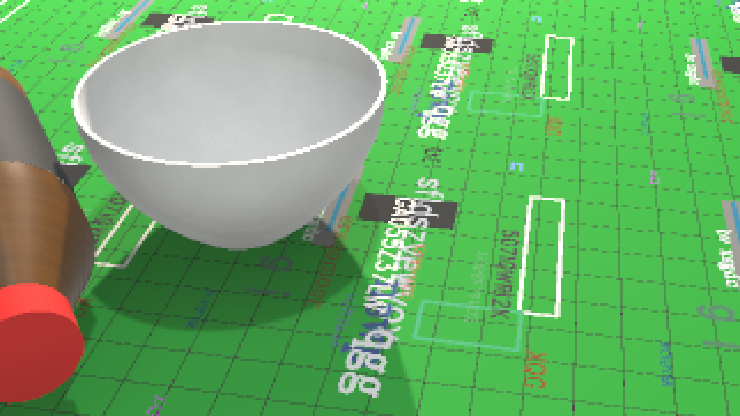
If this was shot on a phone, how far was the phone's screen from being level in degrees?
55

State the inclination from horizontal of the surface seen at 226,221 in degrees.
61

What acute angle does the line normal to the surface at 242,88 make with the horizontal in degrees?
28

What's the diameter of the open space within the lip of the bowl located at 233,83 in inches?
4.1

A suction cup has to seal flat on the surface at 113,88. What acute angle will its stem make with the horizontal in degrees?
13

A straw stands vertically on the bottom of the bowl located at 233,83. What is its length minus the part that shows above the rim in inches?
2.1

